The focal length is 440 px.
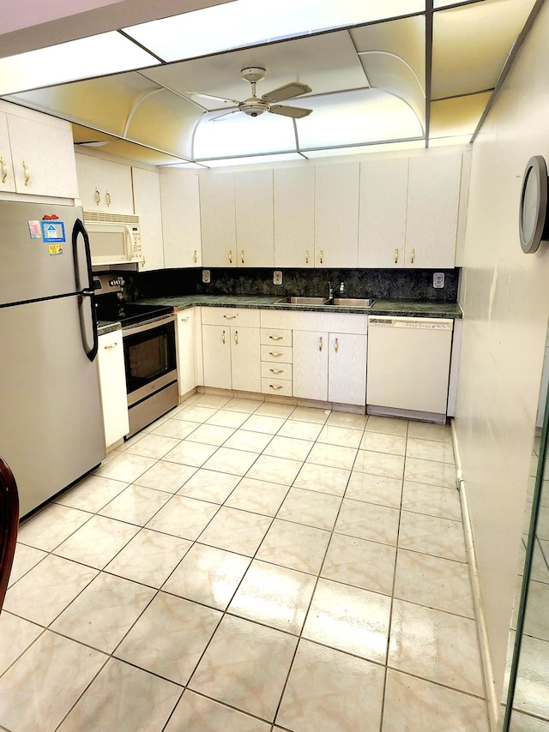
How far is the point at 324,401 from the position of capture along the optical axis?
4.12 m

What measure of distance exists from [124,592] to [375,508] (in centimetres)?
140

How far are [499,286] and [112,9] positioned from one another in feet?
5.54

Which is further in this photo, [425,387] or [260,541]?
[425,387]

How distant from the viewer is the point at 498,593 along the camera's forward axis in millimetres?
1486

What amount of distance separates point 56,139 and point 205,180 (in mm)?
1861

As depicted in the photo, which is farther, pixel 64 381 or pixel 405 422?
pixel 405 422

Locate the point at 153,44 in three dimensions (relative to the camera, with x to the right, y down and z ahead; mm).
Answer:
(-515, -1378, 1896)

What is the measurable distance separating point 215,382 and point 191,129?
2259 millimetres

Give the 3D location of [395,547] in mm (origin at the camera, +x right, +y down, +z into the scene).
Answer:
(611, 920, 2248)

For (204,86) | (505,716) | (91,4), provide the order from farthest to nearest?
1. (204,86)
2. (91,4)
3. (505,716)

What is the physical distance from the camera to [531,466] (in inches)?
43.8

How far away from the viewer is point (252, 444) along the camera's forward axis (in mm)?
3424

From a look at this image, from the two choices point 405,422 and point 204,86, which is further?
point 405,422

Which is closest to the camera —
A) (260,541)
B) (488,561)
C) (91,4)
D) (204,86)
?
(91,4)

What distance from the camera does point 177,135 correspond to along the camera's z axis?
3545 mm

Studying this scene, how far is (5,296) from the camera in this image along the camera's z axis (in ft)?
7.20

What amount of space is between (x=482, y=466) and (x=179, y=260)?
11.4 ft

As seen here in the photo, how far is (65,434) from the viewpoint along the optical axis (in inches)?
104

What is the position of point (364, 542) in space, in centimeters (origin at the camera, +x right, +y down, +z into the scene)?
(47, 91, 229)

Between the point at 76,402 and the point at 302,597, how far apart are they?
1737 mm

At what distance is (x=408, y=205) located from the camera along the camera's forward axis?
375 cm

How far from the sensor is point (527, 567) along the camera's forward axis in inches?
41.7
